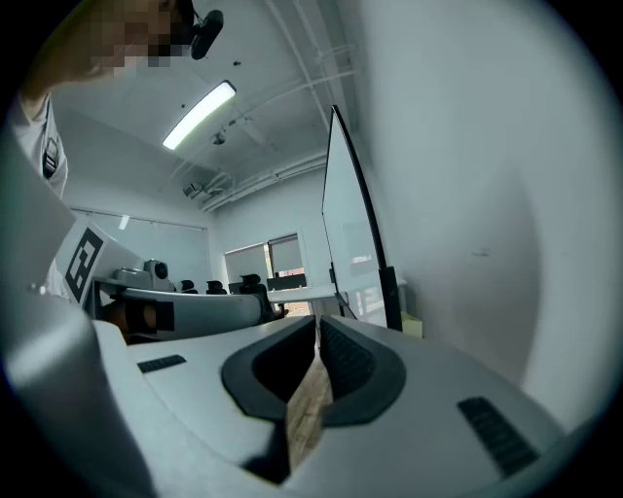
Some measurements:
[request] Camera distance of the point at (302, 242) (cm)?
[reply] 253.3 cm
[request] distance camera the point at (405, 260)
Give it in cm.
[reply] 163.6 cm
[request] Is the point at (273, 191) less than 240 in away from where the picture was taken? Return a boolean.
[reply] true
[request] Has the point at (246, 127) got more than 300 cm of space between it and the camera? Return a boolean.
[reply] false
